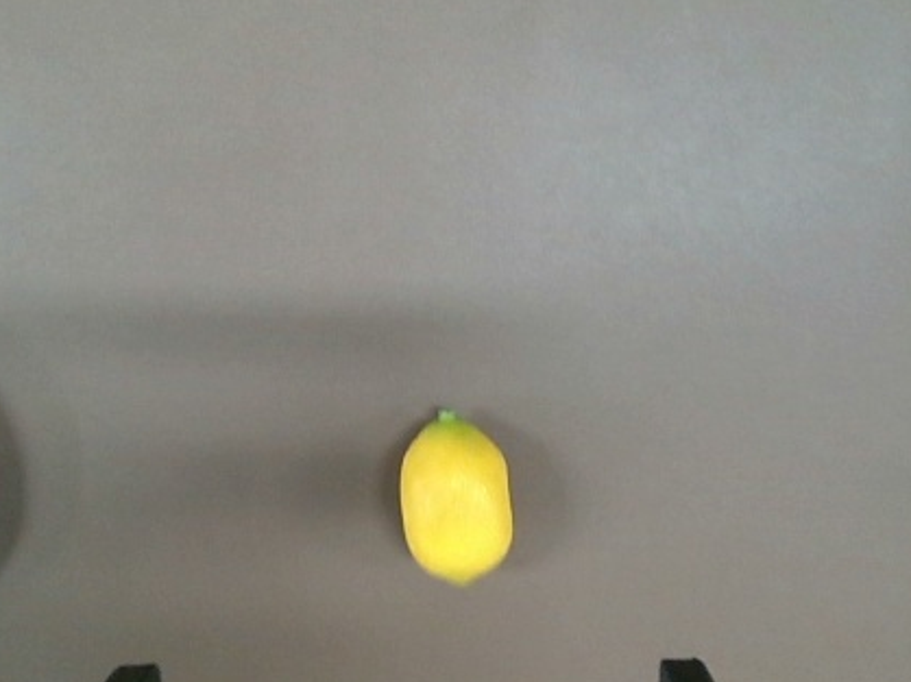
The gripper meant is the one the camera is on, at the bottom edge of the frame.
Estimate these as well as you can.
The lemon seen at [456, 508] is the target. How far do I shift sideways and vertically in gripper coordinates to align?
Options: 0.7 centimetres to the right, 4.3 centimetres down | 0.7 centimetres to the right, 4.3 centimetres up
0.7 centimetres to the right, 4.3 centimetres down
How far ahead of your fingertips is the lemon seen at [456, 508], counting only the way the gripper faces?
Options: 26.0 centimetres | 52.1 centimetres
26.0 centimetres
